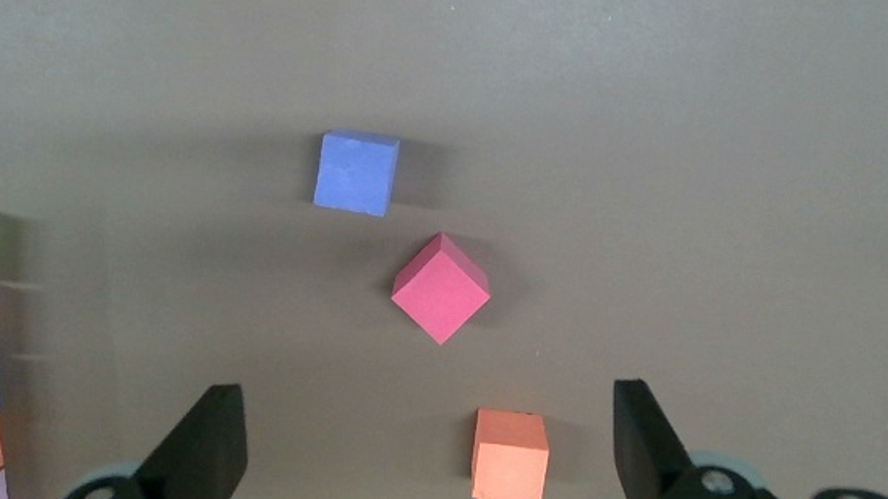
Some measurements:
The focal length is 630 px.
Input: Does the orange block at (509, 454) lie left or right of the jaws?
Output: right
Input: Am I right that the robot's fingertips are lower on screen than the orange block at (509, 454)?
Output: no
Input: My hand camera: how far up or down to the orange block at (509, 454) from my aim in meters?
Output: down by 0.240
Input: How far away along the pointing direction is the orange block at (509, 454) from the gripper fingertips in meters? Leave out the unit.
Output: 0.357
